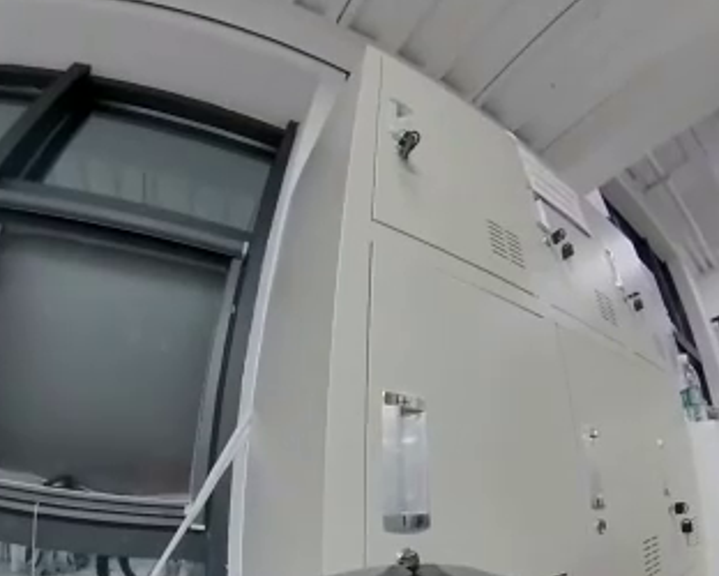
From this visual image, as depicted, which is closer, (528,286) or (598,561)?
(598,561)

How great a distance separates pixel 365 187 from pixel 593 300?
1.509ft

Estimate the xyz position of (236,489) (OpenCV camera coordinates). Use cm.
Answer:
(-30.4, 45.0, 70.6)

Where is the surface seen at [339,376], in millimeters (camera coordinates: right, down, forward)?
(-16, 66, 258)

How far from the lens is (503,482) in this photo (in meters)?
0.269

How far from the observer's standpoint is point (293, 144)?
150.1 cm

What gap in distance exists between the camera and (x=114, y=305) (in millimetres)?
965

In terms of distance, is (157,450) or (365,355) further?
(157,450)

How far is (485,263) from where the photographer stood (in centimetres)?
42.5

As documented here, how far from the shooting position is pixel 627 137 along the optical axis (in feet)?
4.672

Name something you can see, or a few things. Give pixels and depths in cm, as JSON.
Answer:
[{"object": "locker bank", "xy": [457, 420], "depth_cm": 28.4}]

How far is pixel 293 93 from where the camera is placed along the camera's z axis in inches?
56.65

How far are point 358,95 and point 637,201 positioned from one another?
198.63 inches

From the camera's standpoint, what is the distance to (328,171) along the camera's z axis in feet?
1.634

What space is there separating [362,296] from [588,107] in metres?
1.994

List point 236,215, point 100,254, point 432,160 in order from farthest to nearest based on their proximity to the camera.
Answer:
point 236,215
point 100,254
point 432,160

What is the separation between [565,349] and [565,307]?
8.3 cm

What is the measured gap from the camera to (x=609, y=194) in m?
3.921
